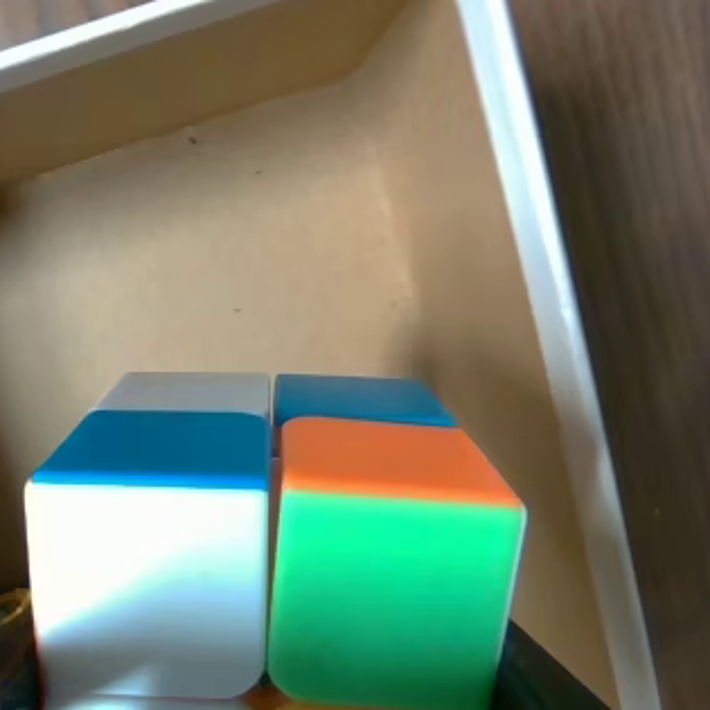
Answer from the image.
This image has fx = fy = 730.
> To grasp the cube located at <400, 510>, what opening width is needed (inches)? Leave out the unit.
1.0
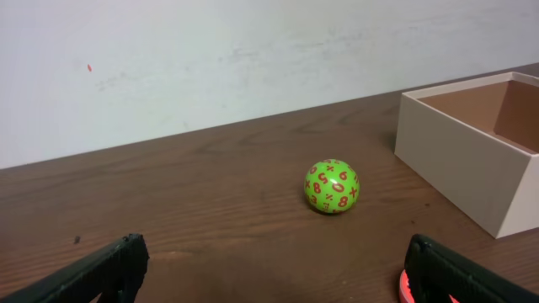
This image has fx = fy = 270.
> To grasp the green numbered ball located at <332, 180>, what opening width is needed (inches)? Leave out the unit.
2.5
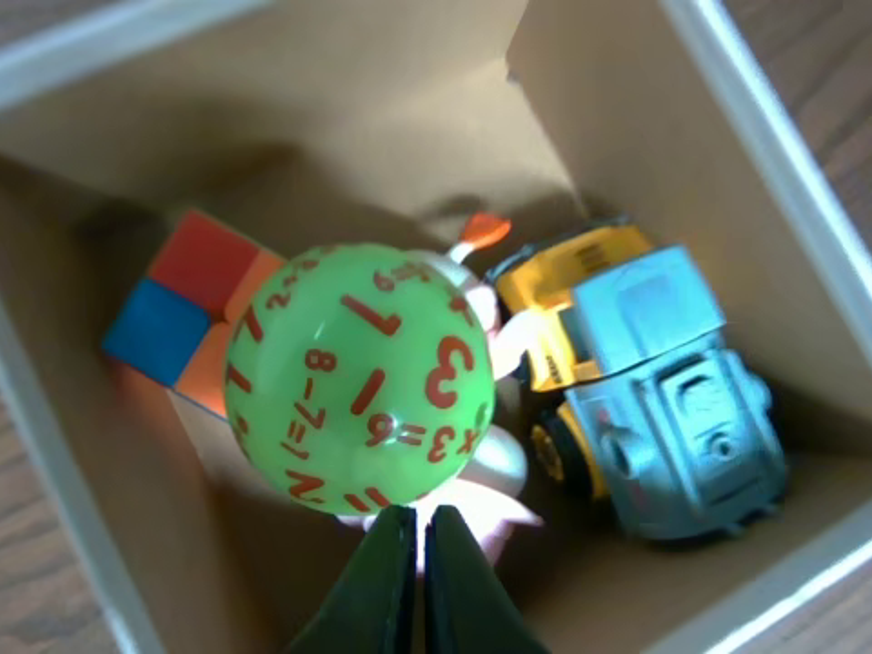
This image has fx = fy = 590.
> To grasp the green ball located at <360, 382>, what opening width is needed (inches)? Leave out the unit.
2.3
